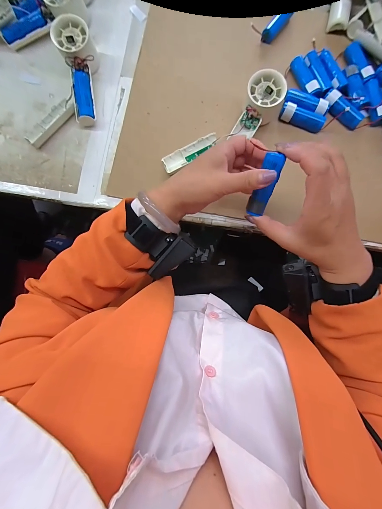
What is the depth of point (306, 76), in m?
0.371
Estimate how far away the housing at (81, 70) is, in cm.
36.4
